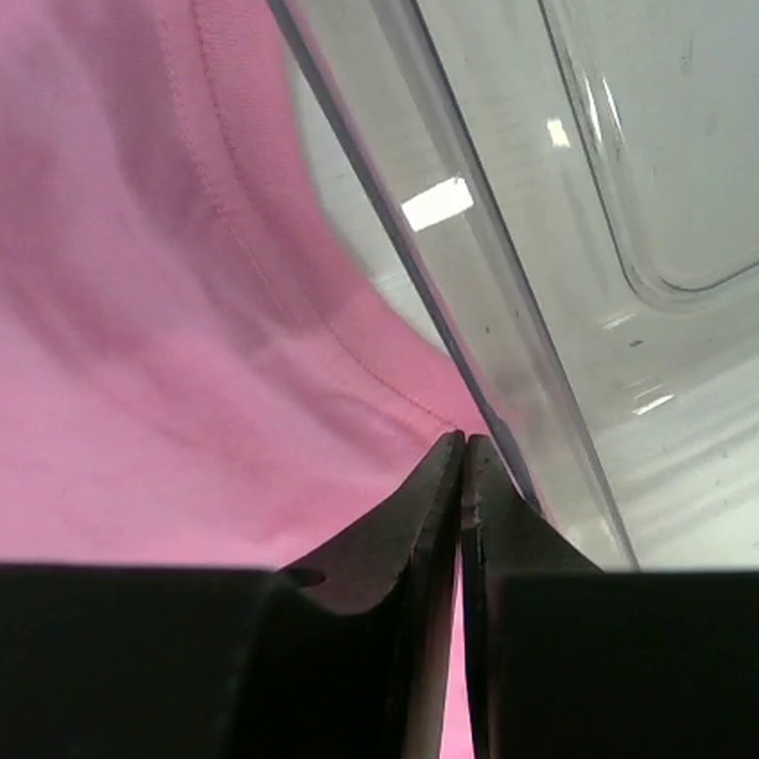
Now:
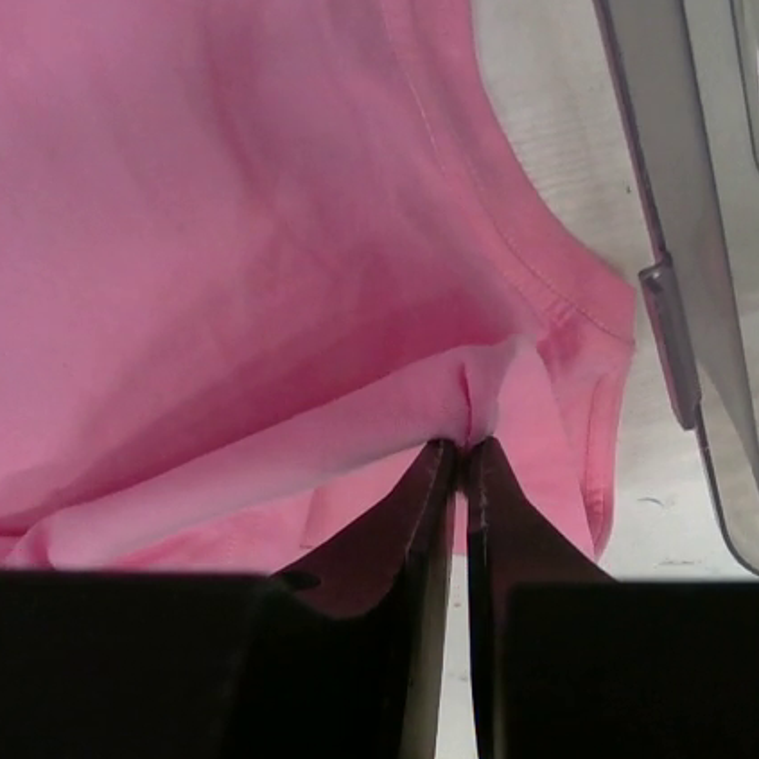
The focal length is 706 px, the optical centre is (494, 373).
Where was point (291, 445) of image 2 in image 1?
hidden
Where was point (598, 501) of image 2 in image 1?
hidden
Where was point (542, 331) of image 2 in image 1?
hidden
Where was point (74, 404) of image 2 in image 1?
out of view
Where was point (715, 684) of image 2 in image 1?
on the gripper
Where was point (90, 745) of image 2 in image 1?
on the gripper
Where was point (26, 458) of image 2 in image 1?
out of view
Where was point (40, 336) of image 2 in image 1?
out of view
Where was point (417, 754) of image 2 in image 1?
on the gripper
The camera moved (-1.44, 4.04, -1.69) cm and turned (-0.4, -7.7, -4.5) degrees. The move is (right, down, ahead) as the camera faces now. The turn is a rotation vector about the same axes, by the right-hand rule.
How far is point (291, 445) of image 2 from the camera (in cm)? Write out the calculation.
Match in image 1: hidden, so can't triangulate
Depth ~ 23.7 cm
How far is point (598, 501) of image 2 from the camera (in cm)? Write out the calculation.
Match in image 1: hidden, so can't triangulate
Depth ~ 27.1 cm
